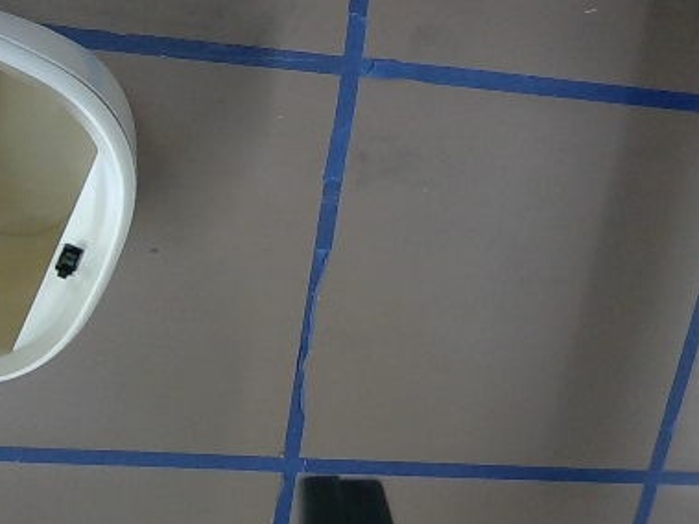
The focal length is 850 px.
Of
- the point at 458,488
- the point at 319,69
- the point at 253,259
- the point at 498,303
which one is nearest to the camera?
the point at 319,69

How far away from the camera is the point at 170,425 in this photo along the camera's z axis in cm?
49.7

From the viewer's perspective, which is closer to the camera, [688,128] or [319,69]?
[319,69]

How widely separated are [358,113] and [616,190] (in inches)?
6.28

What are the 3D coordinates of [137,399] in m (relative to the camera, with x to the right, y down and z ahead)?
(-0.122, 0.079, 0.487)

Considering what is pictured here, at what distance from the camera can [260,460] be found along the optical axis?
518 mm

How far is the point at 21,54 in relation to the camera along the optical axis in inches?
11.16

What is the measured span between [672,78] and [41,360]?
1.197ft

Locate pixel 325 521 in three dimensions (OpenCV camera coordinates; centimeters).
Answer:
(-0.4, 4.2, 14.2)

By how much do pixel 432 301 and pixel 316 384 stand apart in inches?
3.29

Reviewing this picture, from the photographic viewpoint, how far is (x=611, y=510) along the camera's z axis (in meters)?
0.581

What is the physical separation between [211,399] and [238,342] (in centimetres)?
3.9

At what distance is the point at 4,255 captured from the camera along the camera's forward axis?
426 mm

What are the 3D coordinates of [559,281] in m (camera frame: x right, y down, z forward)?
(0.123, 0.011, 0.513)

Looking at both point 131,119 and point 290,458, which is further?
point 290,458

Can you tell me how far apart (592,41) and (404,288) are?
17.0 centimetres

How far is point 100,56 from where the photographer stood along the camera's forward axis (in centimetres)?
41.5

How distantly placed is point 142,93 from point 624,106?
26.4cm

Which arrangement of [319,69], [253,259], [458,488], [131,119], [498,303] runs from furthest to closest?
[458,488]
[498,303]
[253,259]
[319,69]
[131,119]

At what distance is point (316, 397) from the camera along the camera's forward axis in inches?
20.03

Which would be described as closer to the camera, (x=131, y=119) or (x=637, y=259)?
(x=131, y=119)

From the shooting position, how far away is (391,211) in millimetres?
476

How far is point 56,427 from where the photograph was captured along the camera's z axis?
1.585 feet
